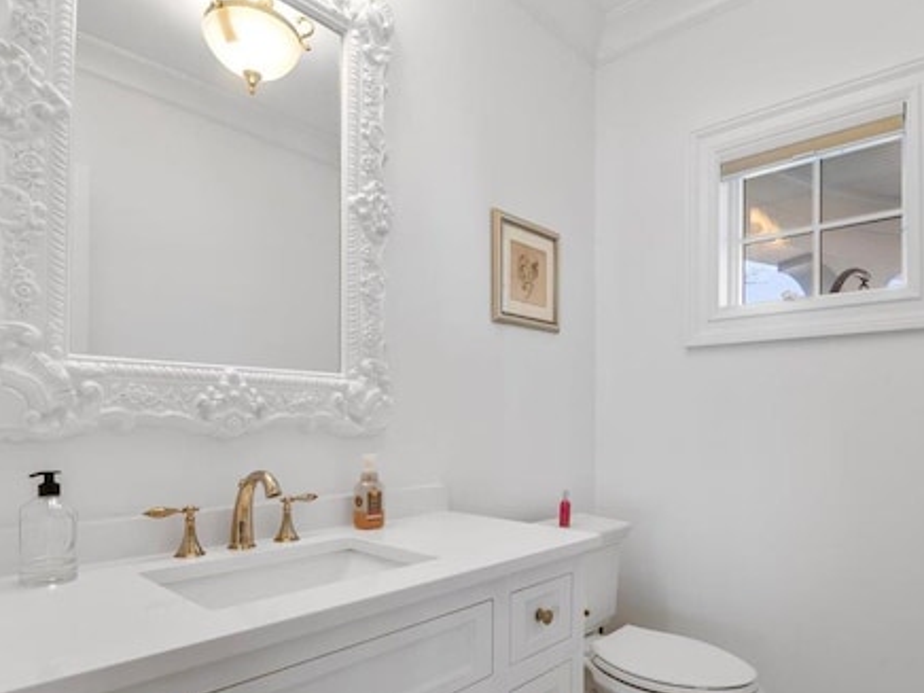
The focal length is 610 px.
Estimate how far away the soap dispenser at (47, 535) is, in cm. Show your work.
Edge pixels: (47, 470), (47, 585)
True size ~ 19.3 cm
Size in pixels = 585 - 470 = 115 px
Depth = focal length * true size / size in pixels = 610 * 19.3 / 115 = 102.4 cm
